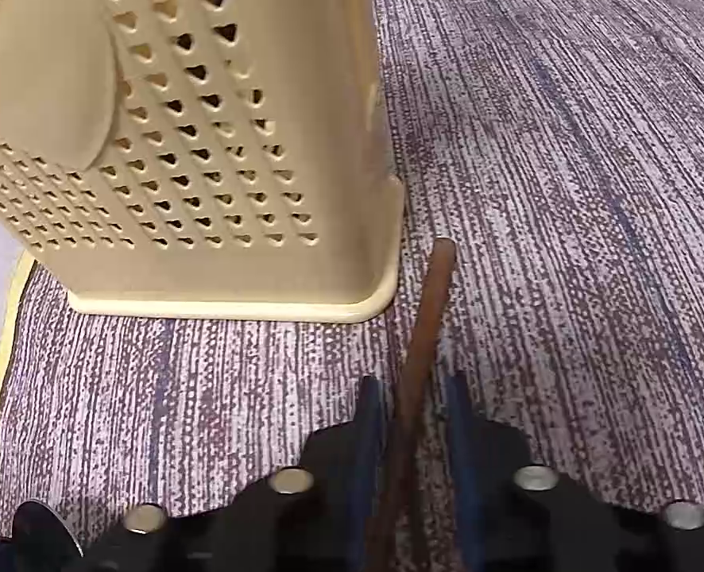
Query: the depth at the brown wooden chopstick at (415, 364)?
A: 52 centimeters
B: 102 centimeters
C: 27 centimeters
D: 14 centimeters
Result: D: 14 centimeters
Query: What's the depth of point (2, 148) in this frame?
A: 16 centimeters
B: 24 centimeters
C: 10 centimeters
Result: C: 10 centimeters
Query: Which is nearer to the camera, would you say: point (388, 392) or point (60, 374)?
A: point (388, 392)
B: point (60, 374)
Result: A: point (388, 392)
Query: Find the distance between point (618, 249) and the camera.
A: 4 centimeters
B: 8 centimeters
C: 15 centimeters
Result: C: 15 centimeters
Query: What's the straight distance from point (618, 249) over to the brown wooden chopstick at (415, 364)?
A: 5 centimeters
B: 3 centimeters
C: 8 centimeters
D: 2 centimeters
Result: C: 8 centimeters
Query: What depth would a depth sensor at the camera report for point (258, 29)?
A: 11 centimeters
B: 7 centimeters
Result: B: 7 centimeters
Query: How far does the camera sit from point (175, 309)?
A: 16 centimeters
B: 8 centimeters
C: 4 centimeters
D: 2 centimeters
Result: A: 16 centimeters
